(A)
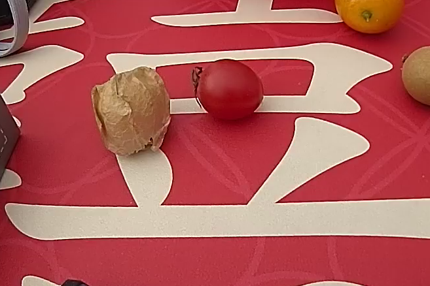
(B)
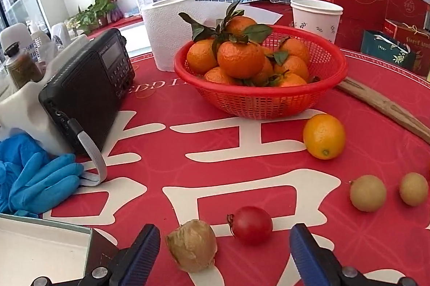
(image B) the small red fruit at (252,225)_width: 0.9 inches
